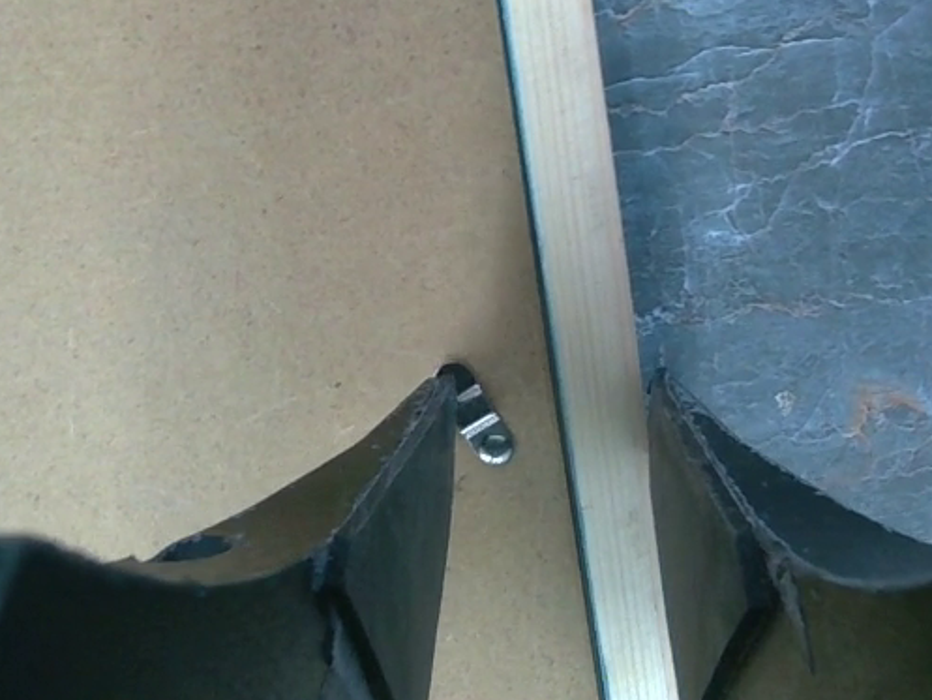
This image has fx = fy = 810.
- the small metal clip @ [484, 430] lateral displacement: Left by 1.4cm
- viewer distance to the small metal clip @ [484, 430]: 16.6cm
